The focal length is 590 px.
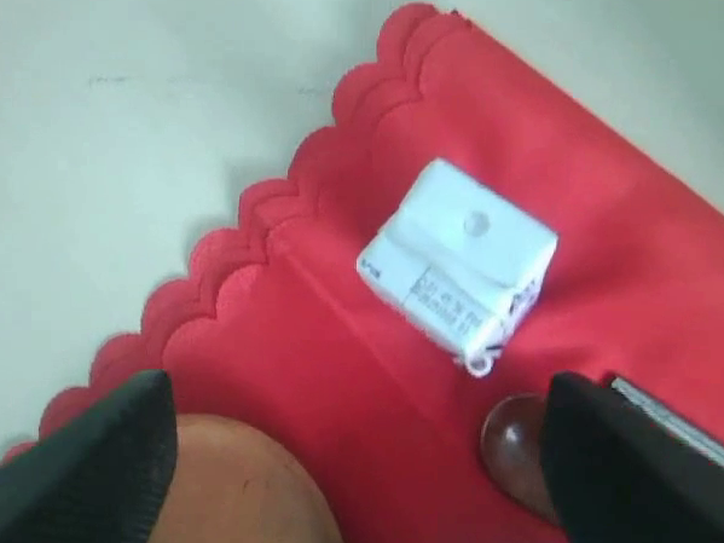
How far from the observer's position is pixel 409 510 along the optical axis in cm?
26.3

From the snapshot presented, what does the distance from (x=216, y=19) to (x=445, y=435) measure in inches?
9.93

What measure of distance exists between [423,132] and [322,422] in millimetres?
143

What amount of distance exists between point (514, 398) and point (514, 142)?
0.11 metres

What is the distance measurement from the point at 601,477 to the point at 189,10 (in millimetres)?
330

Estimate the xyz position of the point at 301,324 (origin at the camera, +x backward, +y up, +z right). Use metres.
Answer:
(-0.286, -0.025, -0.029)

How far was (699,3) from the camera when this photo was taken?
273 millimetres

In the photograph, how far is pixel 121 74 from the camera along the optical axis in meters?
0.34

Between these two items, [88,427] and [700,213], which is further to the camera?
[700,213]

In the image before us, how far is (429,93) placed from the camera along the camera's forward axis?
0.903ft

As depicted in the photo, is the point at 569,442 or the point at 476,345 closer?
the point at 569,442

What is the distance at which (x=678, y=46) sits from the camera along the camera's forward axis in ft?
0.90

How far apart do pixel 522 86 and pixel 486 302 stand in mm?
136

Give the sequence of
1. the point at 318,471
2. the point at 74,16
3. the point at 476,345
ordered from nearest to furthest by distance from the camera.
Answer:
the point at 476,345
the point at 318,471
the point at 74,16

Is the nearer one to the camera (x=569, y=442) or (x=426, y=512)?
(x=569, y=442)

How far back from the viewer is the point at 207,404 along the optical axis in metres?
0.29

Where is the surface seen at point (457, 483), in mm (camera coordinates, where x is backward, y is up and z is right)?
(-260, -90, 41)

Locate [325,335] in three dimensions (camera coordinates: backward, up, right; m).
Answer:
(-0.283, -0.030, -0.017)

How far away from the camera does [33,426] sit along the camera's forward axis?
322mm

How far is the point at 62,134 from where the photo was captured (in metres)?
0.34

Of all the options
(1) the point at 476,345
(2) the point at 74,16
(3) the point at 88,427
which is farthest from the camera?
(2) the point at 74,16

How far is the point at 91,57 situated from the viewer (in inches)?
13.71

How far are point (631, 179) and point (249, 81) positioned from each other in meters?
0.20
